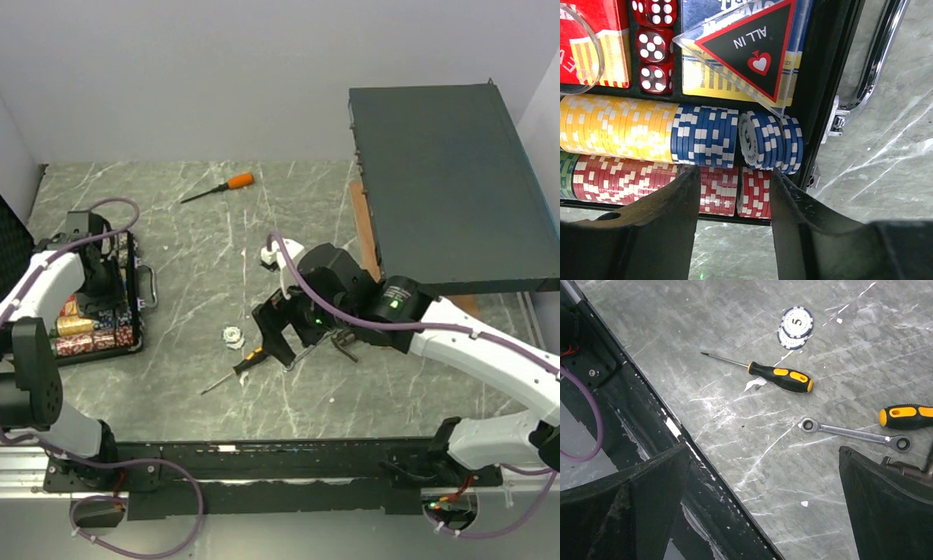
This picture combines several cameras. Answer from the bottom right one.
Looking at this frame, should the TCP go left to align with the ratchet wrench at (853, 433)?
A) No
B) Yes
A
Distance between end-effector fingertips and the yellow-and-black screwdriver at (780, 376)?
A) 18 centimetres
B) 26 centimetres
A
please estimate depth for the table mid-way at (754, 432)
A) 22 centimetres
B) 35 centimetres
B
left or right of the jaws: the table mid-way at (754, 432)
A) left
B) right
A
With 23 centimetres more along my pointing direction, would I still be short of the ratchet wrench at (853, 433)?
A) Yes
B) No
B
